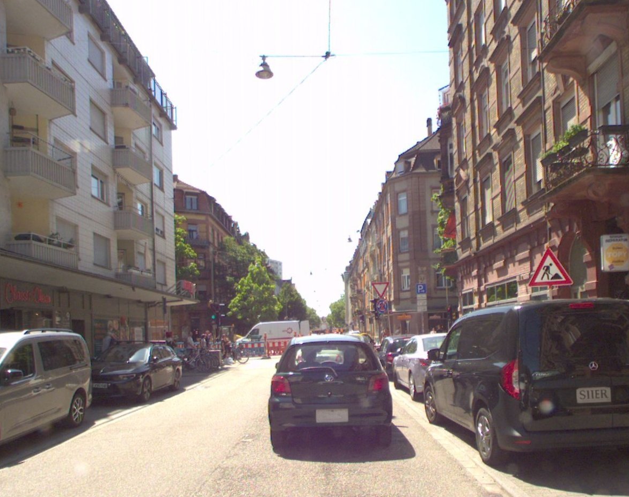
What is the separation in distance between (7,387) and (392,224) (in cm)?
4471

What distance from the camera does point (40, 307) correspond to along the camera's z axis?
17.7 meters

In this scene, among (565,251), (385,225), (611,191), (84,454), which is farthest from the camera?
(385,225)

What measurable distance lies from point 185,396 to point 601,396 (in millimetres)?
11263

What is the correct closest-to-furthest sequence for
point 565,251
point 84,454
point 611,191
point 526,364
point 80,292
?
1. point 526,364
2. point 84,454
3. point 611,191
4. point 565,251
5. point 80,292

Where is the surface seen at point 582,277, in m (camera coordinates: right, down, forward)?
(6.73, 0.74, 13.05)

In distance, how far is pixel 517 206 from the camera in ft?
57.5

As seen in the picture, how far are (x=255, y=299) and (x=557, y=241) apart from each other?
43055 mm

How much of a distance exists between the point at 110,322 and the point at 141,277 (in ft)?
8.12

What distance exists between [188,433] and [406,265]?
42.0m

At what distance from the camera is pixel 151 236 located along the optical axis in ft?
84.9

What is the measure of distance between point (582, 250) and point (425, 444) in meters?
8.63

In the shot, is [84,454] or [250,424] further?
[250,424]

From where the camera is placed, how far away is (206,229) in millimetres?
62559

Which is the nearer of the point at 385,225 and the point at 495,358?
the point at 495,358

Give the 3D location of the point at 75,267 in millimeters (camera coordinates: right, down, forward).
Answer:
(-8044, 677, 17756)

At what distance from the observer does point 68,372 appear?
30.4ft

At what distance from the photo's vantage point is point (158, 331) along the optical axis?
29980 mm

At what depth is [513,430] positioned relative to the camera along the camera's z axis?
17.3 ft

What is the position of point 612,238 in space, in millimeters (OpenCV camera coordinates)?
(6450, -172, 11376)

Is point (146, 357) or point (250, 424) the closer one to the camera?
point (250, 424)

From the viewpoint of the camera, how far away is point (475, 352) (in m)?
6.25

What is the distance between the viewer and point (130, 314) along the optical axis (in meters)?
25.9
